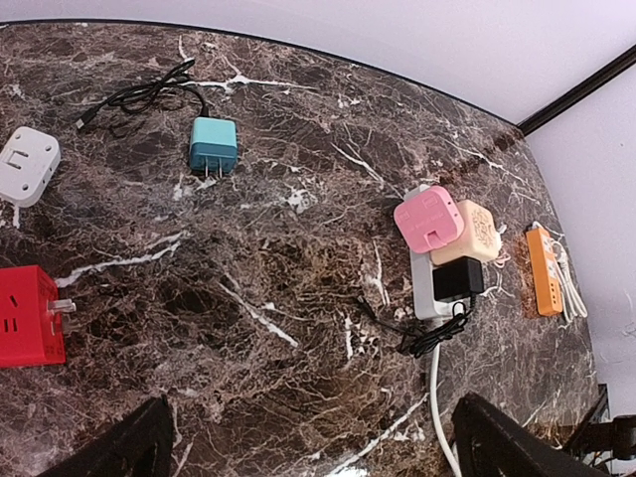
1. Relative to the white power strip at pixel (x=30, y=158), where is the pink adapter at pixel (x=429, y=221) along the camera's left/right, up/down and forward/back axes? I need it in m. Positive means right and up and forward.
+0.349, -0.049, +0.108
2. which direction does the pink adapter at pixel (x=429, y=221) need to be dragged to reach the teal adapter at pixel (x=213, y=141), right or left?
left
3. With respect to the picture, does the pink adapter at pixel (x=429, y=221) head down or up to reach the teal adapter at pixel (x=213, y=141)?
up
